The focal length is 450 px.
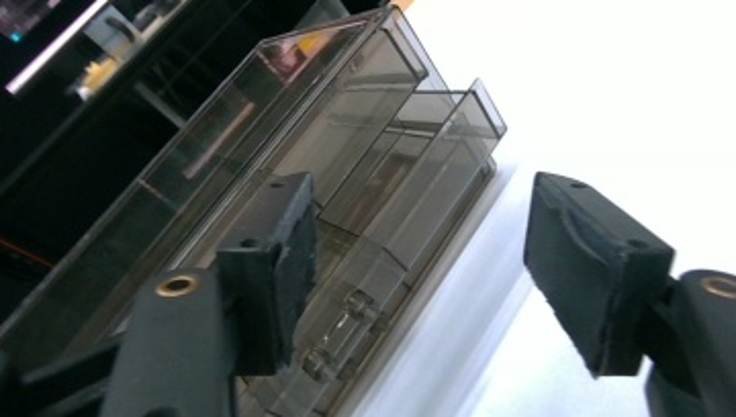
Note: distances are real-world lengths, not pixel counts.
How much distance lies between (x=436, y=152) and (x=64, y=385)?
0.172 m

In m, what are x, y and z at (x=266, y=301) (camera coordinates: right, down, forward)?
(-0.018, 0.017, 0.080)

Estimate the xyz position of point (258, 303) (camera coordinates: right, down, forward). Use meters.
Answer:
(-0.020, 0.017, 0.080)

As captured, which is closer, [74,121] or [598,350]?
[598,350]

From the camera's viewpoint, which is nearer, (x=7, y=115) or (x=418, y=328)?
(x=418, y=328)

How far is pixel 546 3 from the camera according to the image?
1.025 ft

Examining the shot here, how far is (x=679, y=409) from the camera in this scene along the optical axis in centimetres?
6.6

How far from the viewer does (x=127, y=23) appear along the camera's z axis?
3.608 ft

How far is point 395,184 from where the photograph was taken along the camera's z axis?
0.202 meters

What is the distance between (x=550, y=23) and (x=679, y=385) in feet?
0.934

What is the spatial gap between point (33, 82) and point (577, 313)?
56.85 inches

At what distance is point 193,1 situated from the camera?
104.3 centimetres

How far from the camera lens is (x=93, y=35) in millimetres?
1137

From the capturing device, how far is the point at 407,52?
192mm

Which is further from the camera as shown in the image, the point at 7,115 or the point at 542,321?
the point at 7,115

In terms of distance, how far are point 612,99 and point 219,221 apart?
0.650ft

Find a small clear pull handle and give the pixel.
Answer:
(340, 330)

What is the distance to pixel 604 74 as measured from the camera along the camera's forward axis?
237 millimetres
